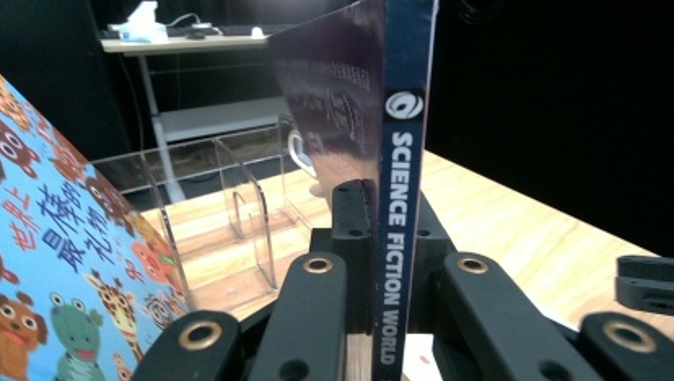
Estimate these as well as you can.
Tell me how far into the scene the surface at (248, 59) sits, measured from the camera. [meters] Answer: Approximately 1.898 meters
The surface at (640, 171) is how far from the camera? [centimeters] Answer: Approximately 104.0 centimeters
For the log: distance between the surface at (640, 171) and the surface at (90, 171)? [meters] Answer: Approximately 1.341 meters
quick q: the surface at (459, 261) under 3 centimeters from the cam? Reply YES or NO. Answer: NO
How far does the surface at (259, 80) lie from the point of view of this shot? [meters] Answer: Approximately 1.980 meters
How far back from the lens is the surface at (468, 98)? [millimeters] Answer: Approximately 1525 millimeters
